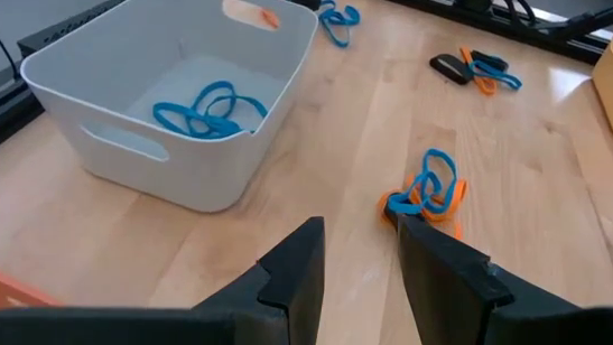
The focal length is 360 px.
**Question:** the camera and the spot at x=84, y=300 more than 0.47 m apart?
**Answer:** No.

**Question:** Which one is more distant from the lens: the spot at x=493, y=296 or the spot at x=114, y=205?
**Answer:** spot at x=114, y=205

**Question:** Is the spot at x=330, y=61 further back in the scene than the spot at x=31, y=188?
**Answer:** Yes.

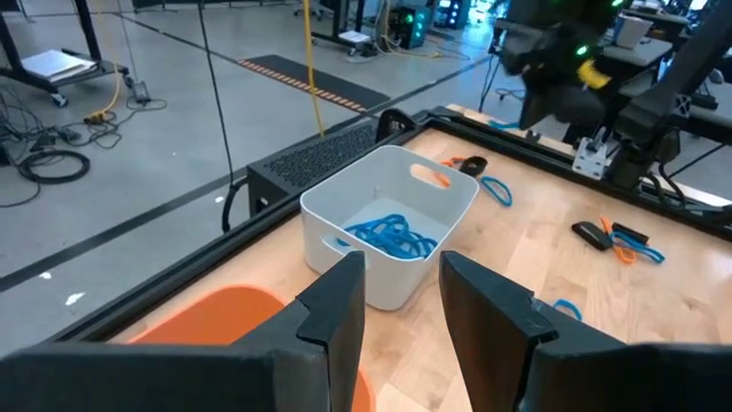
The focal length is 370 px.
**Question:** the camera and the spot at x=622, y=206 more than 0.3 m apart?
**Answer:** Yes.

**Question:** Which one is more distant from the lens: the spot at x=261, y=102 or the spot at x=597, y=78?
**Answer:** spot at x=261, y=102

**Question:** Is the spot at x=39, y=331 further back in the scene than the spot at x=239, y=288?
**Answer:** Yes.

